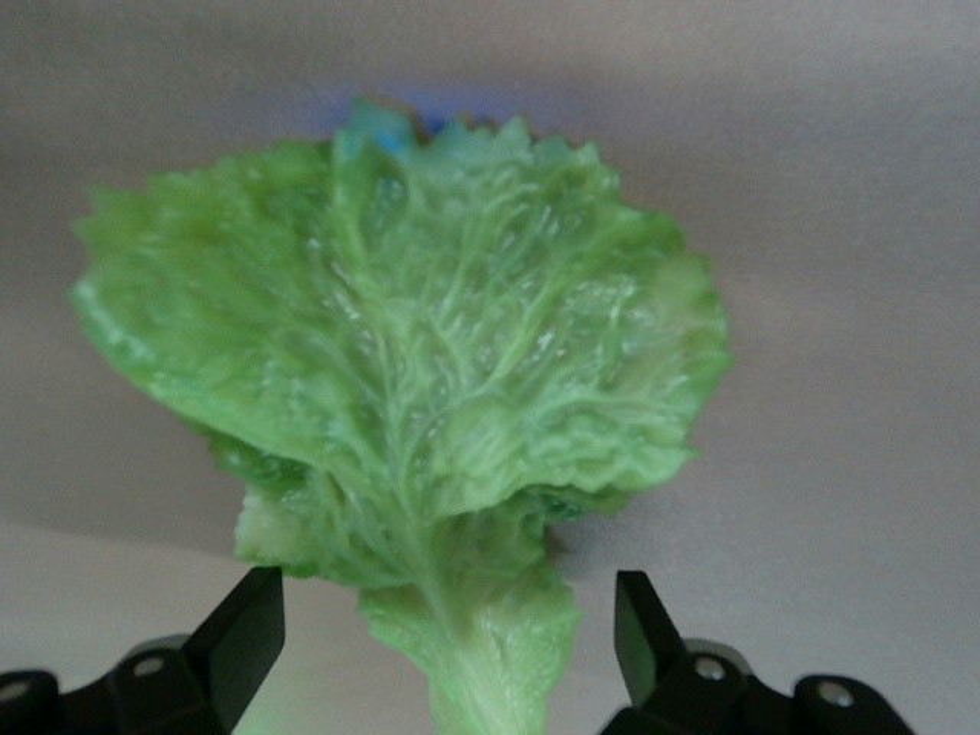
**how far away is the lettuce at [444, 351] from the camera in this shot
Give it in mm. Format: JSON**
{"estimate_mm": 106}

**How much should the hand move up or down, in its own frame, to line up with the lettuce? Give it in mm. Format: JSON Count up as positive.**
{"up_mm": 69}

